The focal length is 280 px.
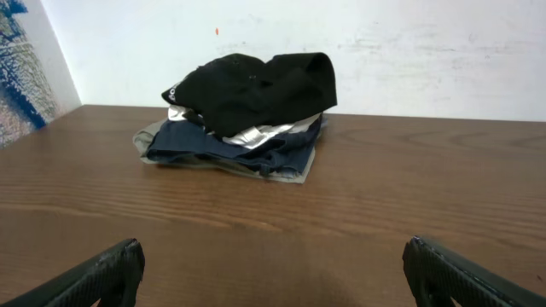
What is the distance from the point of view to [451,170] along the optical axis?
1.412 feet

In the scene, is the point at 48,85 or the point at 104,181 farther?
the point at 48,85

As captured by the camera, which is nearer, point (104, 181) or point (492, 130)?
point (104, 181)

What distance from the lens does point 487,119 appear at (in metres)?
0.59

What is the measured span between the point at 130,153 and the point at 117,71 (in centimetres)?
25.8

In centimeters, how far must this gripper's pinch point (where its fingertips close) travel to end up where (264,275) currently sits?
20.2

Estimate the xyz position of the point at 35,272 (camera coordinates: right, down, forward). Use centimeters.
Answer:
(-24.4, 12.1, 27.9)

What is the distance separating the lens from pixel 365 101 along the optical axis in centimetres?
59.8

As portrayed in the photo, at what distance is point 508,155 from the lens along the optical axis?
0.47 meters

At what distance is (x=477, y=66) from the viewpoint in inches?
21.13

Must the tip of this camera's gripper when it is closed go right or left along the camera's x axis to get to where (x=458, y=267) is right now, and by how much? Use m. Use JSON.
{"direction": "right", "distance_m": 0.050}

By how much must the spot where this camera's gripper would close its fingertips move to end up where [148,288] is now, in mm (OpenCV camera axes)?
(-120, 96, 168)

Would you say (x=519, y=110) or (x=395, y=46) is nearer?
(x=395, y=46)

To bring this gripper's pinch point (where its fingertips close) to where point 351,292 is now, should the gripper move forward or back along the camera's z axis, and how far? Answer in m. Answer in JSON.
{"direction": "forward", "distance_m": 0.164}

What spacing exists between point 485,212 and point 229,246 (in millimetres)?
323

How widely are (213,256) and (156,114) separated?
0.43m

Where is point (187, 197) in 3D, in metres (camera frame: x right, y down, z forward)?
(-0.120, 0.059, 0.377)

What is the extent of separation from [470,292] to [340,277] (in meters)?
0.23

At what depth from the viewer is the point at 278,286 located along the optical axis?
0.869 ft

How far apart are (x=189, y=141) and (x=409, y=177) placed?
0.33 metres

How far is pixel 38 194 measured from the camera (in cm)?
38.4

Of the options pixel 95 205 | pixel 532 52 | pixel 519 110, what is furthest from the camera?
pixel 519 110

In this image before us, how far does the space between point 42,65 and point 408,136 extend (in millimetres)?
752

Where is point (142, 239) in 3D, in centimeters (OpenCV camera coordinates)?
(-15.3, 9.8, 31.6)

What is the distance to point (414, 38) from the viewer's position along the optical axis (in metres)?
0.52

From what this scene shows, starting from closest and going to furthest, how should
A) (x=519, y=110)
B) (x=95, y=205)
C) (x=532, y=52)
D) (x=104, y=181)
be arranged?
(x=95, y=205) < (x=104, y=181) < (x=532, y=52) < (x=519, y=110)

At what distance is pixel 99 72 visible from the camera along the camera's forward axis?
24.77 inches
